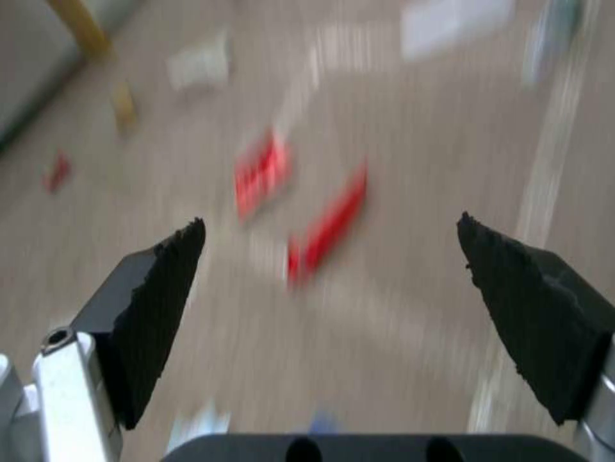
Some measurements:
Prompt: How far is the surface at <458, 120> from the surface at <133, 244>? [centimetres] Roughly is fine. Write numbers in words.
Response: Ninety-three centimetres

Prompt: Determine whether the surface at <221, 234> or the surface at <458, 120> is closer to the camera.
Response: The surface at <458, 120>

Prompt: How far from the camera would you say the surface at <133, 244> is? [centimetres] Roughly is fine. Write numbers in words.
Response: Ninety-five centimetres

